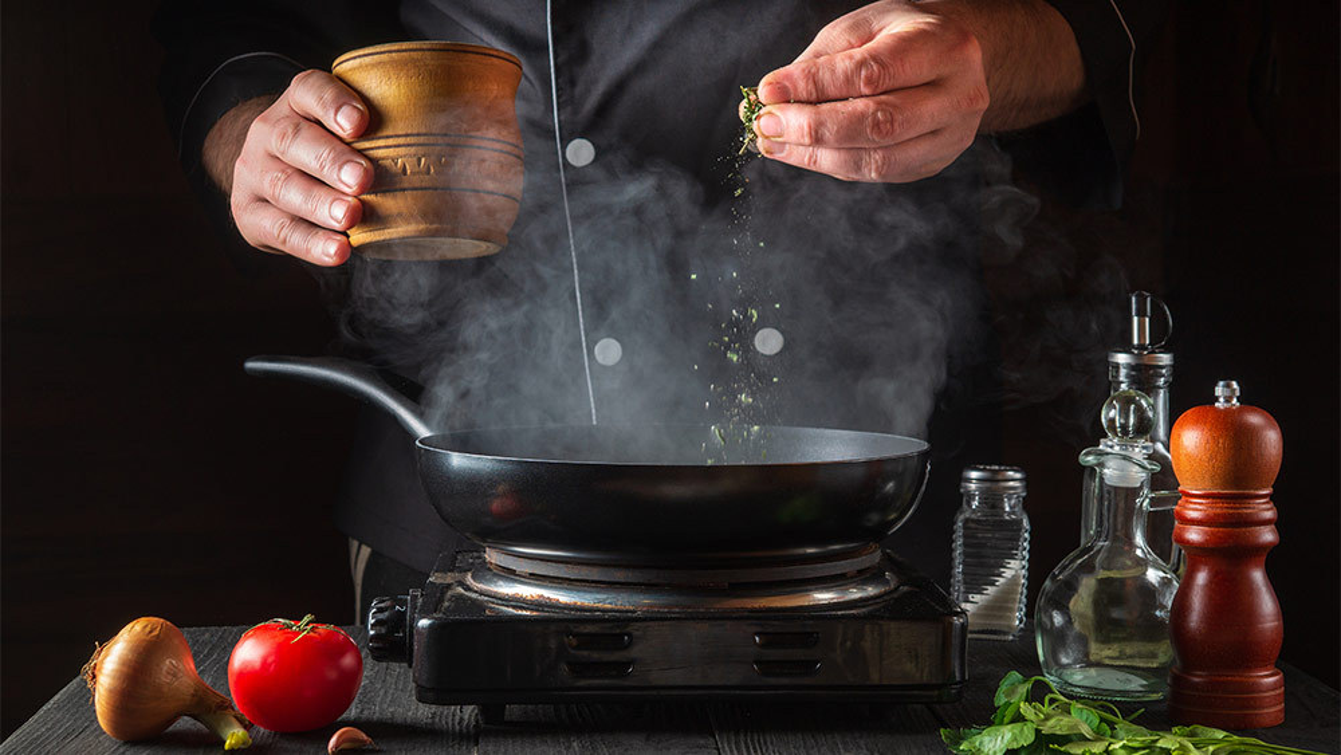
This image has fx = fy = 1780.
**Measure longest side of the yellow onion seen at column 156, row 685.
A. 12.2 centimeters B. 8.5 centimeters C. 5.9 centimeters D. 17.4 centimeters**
B. 8.5 centimeters

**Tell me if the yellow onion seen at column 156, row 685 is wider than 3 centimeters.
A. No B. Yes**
B. Yes

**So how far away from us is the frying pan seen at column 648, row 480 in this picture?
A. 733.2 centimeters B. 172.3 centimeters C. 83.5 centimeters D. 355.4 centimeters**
C. 83.5 centimeters

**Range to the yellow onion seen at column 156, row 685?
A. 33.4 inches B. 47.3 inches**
A. 33.4 inches

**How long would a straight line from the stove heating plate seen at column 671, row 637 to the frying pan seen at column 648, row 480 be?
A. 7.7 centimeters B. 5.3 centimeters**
A. 7.7 centimeters

